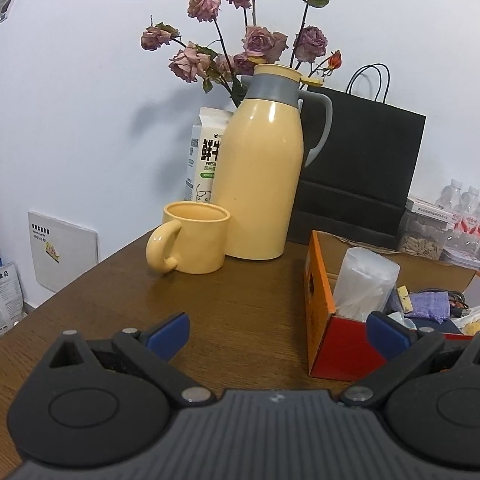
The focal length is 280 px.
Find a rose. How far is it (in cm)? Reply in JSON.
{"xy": [312, 45], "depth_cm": 38.2}
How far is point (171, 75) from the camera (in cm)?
58.9
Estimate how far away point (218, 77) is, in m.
0.45
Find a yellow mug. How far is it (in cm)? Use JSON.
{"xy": [190, 241], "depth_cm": 34.1}
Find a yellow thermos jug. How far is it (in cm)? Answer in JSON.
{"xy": [260, 154], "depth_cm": 38.4}
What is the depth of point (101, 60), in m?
0.58
